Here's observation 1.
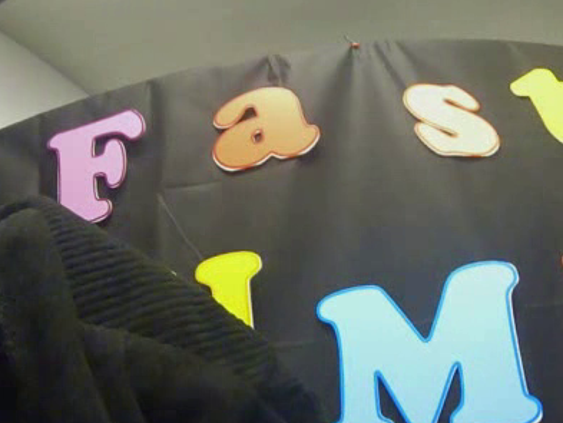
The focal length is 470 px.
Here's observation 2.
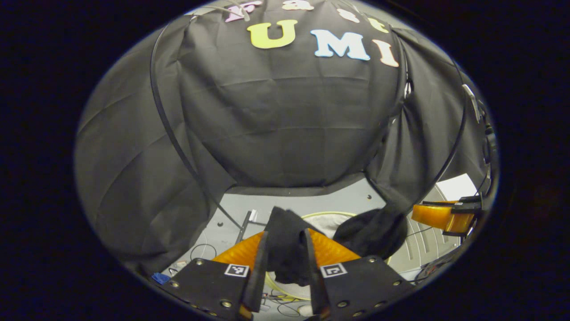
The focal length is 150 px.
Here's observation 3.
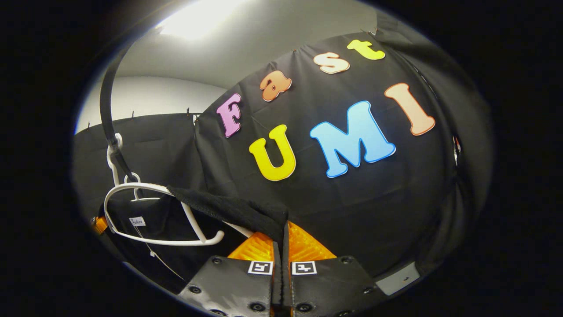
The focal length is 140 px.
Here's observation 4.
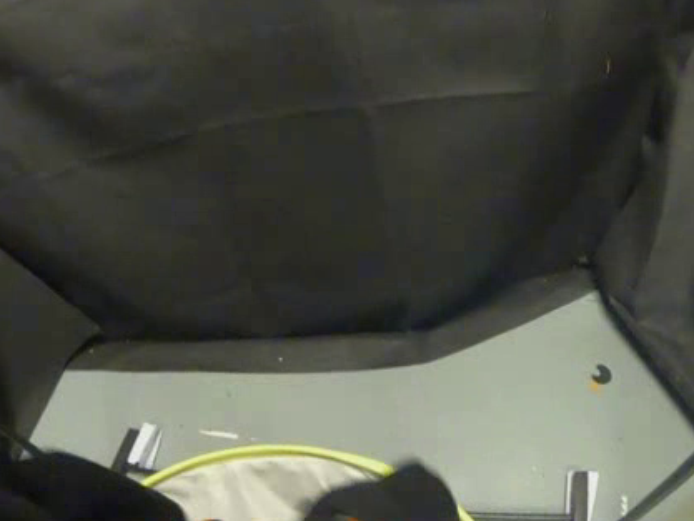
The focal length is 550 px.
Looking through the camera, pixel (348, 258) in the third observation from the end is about 6.8 cm away.
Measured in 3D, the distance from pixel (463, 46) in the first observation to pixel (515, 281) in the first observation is 70.2 cm.
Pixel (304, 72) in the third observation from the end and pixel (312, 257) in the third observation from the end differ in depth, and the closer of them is pixel (312, 257) in the third observation from the end.
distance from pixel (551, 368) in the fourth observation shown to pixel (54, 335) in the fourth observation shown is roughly 107.4 cm
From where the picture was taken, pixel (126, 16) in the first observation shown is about 218.4 cm away.
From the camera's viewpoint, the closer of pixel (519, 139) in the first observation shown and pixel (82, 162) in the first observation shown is pixel (519, 139) in the first observation shown.
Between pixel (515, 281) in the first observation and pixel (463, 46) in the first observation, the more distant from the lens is pixel (463, 46) in the first observation.
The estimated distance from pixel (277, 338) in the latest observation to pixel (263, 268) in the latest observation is 26.6 cm.
